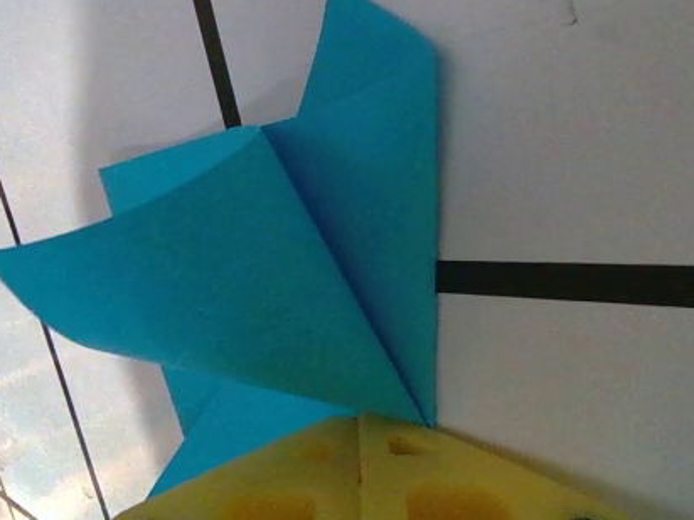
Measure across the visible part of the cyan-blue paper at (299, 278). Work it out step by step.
True size ~ 5.1 cm
Opposite edges: (194, 141), (407, 418)
Size in the image = sqrt((407 - 194)**2 + (418 - 141)**2) = 349 px
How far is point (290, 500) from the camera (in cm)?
7.1
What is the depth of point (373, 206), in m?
0.08
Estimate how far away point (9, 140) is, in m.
0.15
